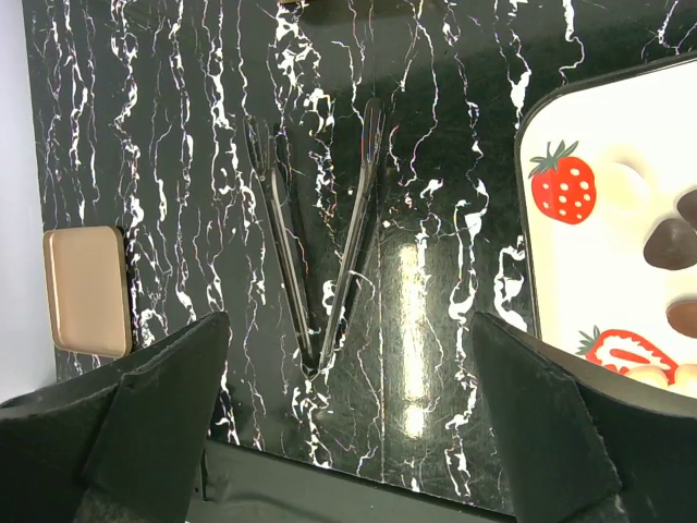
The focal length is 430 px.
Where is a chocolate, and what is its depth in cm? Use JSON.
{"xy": [671, 245], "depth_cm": 29.3}
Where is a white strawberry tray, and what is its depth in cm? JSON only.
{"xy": [606, 147], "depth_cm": 30.8}
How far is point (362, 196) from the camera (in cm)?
40.8
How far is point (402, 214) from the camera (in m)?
0.391
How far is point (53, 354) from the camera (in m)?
0.756
